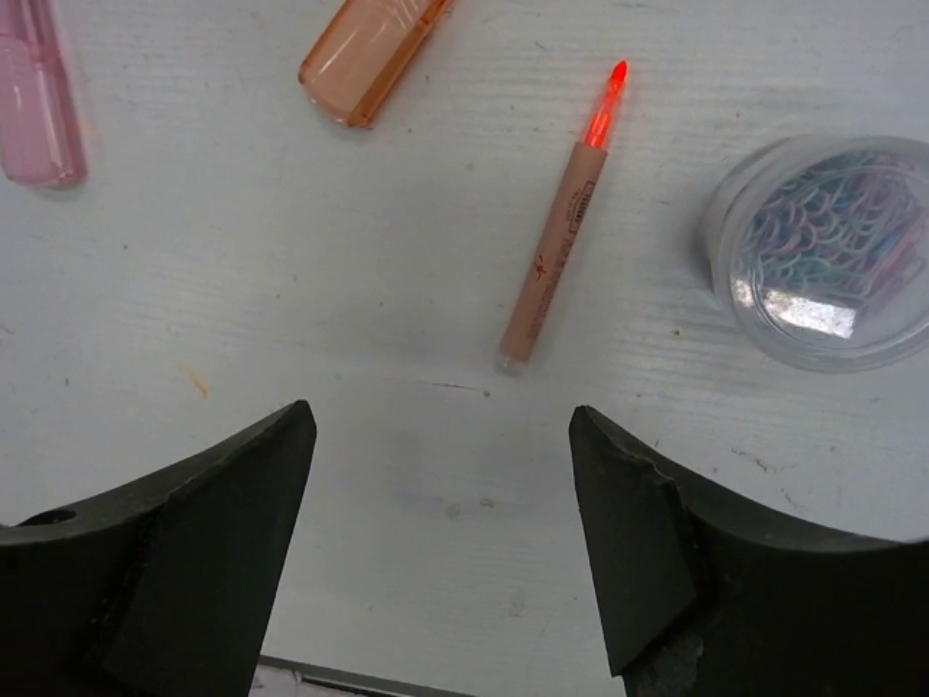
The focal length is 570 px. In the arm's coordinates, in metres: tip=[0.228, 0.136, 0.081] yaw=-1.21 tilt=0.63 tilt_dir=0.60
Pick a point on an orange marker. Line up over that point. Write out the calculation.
Orange marker: at (585, 166)
Where the gripper would land: (479, 351)
Offset right in the image ≈ 0.036 m
Offset up in the image ≈ 0.067 m
Image right, in the arm's axes = (cos(yaw), sin(yaw)) = (cos(-1.21), sin(-1.21)) = (0.353, -0.936)
Image up, in the arm's axes = (-sin(yaw), cos(yaw)) = (0.936, 0.353)
Move = offset right × image right + offset up × image up = 0.036 × (0.353, -0.936) + 0.067 × (0.936, 0.353) = (0.075, -0.010) m
Target = tip + move = (0.228, 0.136) + (0.075, -0.010) = (0.303, 0.126) m
Length of the move = √(0.075² + (-0.010)²) = 0.076 m
Lined up before the move (within 0.02 m)? 0.076 ≥ 0.02, so no
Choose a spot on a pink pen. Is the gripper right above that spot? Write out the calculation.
Pink pen: at (39, 138)
Where the gripper would land: (479, 351)
Offset right in the image ≈ -0.158 m
Offset up in the image ≈ 0.076 m
Image right, in the arm's axes = (cos(yaw), sin(yaw)) = (cos(-1.21), sin(-1.21)) = (0.353, -0.936)
Image up, in the arm's axes = (-sin(yaw), cos(yaw)) = (0.936, 0.353)
Move = offset right × image right + offset up × image up = -0.158 × (0.353, -0.936) + 0.076 × (0.936, 0.353) = (0.015, 0.175) m
Target = tip + move = (0.228, 0.136) + (0.015, 0.175) = (0.243, 0.311) m
Length of the move = √(0.015² + 0.175²) = 0.176 m
Lined up (within 0.02 m)? 0.176 ≥ 0.02, so no
